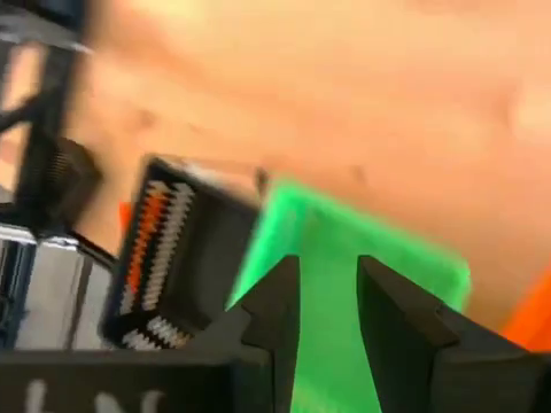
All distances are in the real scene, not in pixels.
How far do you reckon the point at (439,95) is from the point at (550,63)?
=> Roughly 3.7 inches in a straight line.
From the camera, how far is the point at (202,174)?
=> That's 12.5 inches.
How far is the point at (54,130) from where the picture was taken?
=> I'd say 25.9 inches.
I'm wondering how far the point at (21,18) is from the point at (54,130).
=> That's roughly 6.9 inches.
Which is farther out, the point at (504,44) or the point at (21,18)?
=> It would be the point at (21,18).
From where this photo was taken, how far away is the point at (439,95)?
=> Roughly 14.1 inches from the viewpoint.
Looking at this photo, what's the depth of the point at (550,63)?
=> 12.3 inches or so.
